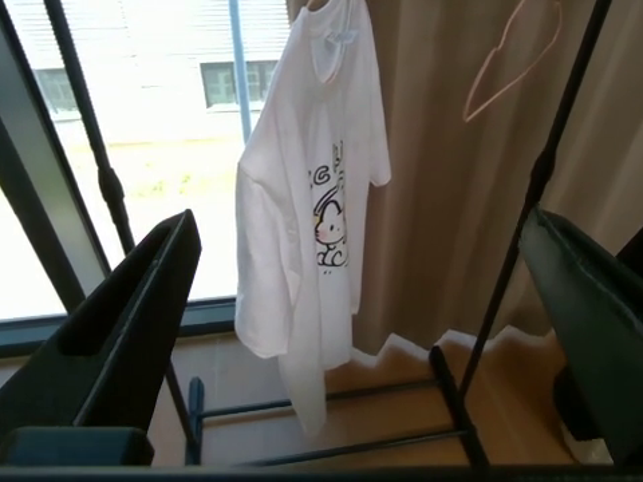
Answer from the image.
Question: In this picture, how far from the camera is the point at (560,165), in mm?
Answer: Maybe 1010 millimeters.

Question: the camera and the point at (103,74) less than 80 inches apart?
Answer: Yep.

